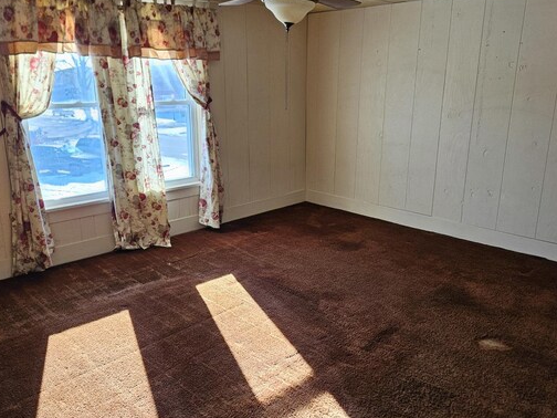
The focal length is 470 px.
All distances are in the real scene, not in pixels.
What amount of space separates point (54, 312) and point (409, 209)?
140 inches

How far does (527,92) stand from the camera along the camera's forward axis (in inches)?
158

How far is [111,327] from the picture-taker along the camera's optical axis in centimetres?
304

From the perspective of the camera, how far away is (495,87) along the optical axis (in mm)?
4181

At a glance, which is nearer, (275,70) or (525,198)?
(525,198)

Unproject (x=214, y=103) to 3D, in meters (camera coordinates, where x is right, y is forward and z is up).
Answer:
(-0.66, 4.79, 1.09)

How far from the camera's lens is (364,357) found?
8.93 ft

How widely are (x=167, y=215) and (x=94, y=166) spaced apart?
812 millimetres

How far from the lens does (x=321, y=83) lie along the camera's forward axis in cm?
557

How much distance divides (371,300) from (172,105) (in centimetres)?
265

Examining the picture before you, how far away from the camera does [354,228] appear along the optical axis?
5.02m

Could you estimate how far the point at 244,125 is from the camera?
5.13 metres

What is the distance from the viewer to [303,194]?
604 centimetres

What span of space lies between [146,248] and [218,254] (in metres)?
0.70

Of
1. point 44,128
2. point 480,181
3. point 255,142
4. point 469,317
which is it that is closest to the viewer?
point 469,317

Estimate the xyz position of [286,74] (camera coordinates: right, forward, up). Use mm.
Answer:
(96, 5437, 1579)

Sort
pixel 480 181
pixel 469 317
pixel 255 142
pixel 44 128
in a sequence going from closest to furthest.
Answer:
pixel 469 317 < pixel 44 128 < pixel 480 181 < pixel 255 142

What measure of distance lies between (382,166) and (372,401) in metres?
3.25

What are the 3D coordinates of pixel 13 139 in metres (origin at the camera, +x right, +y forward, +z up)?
(-2.01, 3.51, 0.52)

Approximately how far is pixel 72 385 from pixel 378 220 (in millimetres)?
3659

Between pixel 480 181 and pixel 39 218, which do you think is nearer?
pixel 39 218

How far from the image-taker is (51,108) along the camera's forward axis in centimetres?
376

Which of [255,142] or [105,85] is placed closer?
[105,85]
